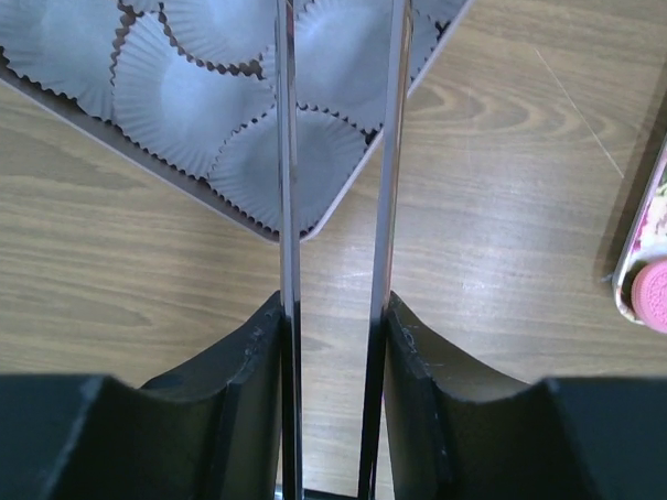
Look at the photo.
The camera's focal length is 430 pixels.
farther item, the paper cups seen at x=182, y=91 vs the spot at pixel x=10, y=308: the spot at pixel x=10, y=308
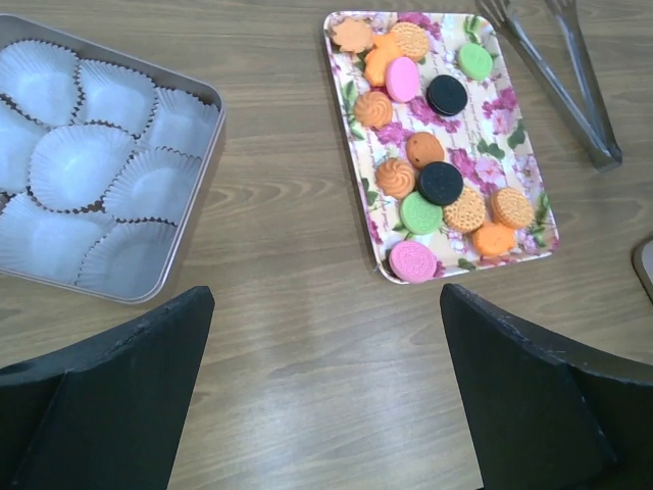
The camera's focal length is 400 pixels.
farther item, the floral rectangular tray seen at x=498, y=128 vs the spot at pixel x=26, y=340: the floral rectangular tray seen at x=498, y=128
